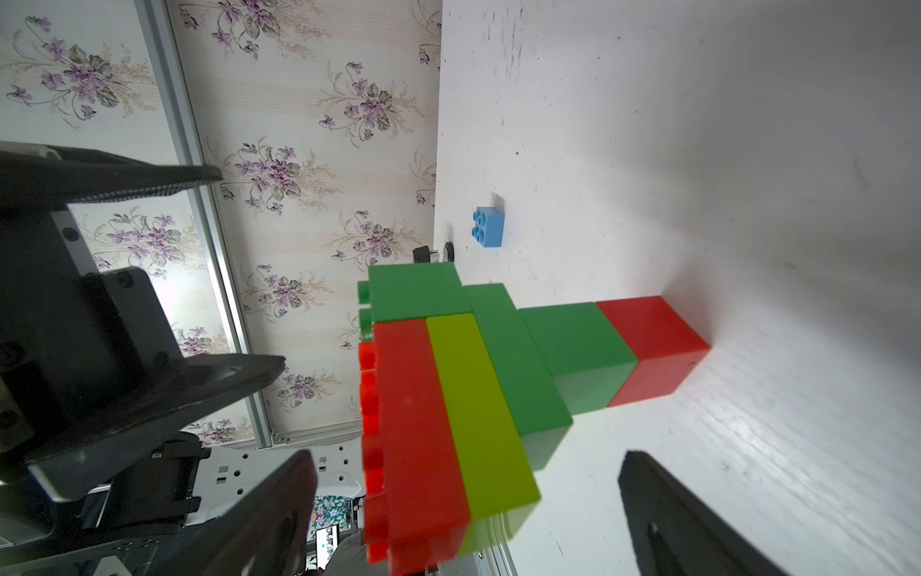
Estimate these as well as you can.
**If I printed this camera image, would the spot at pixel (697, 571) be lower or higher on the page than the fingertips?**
Lower.

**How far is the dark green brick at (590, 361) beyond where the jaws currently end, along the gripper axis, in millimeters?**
About 33mm.

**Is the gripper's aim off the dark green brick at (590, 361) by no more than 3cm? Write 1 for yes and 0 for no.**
0

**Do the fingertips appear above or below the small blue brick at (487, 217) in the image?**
Below.

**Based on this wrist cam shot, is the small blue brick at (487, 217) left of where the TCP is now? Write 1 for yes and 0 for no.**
0

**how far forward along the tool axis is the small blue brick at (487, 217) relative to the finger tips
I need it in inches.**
About 9.8in.

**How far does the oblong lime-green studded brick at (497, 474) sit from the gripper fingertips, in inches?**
About 0.5in.

